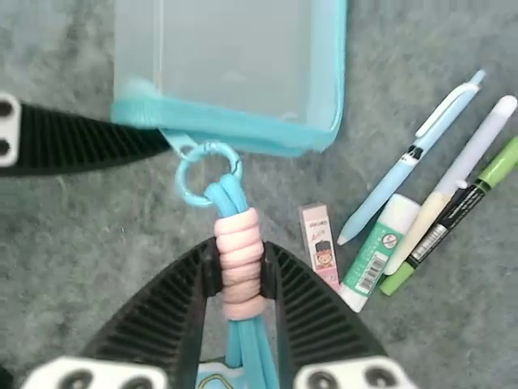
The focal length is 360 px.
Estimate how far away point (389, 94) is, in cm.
25.7
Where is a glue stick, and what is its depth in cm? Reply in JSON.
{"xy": [398, 215], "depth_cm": 24.6}
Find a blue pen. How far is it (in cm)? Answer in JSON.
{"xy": [456, 101], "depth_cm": 25.8}
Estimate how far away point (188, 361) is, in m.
0.090
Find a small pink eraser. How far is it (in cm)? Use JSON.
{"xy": [313, 214], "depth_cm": 23.6}
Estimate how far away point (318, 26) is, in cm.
24.4
